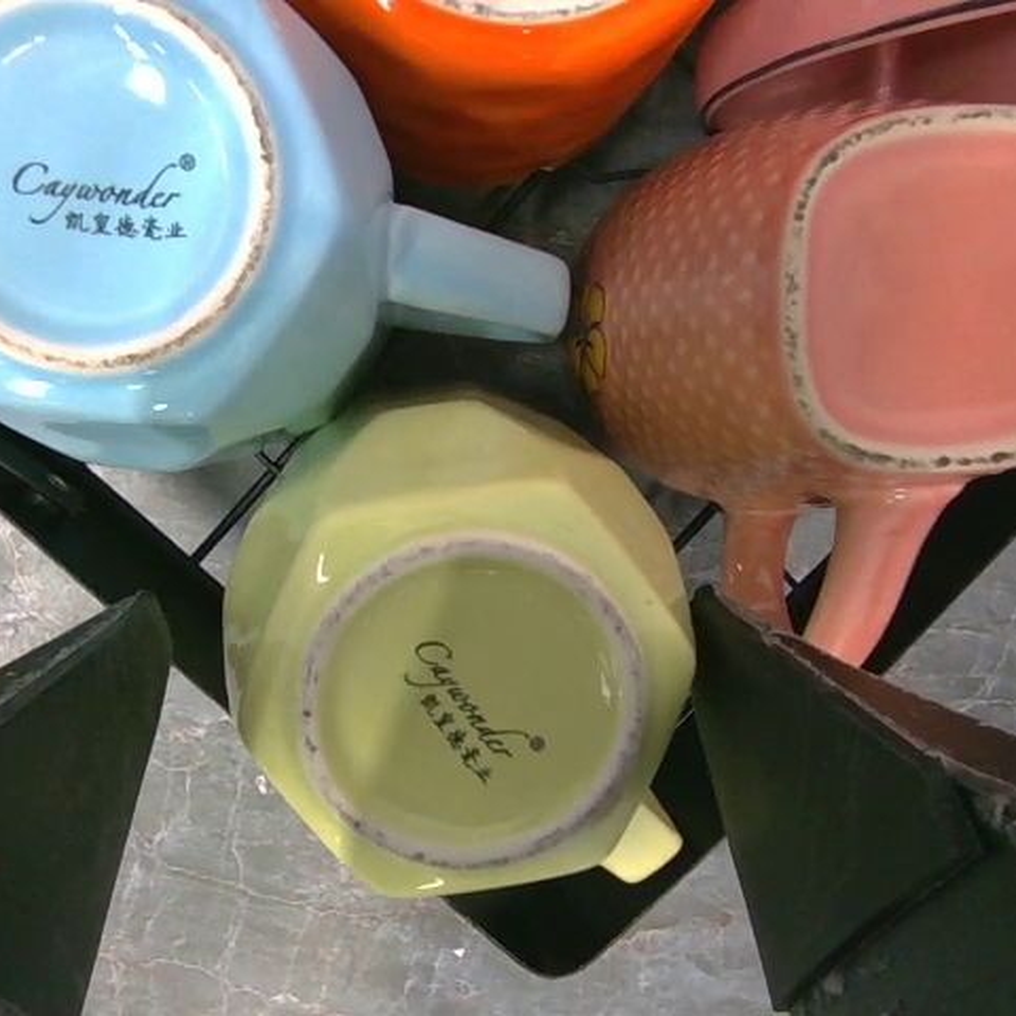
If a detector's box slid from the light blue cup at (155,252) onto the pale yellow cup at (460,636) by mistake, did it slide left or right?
Right
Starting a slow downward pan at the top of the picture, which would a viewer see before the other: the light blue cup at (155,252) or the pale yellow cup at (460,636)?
The light blue cup
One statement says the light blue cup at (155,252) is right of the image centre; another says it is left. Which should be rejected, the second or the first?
The first
